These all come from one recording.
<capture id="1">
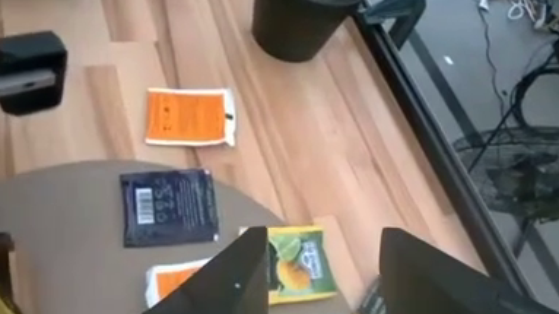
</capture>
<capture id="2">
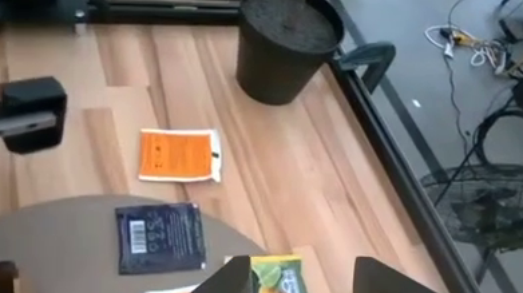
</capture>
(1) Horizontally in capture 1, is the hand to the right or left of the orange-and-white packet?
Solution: right
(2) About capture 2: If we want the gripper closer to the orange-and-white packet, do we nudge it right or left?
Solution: left
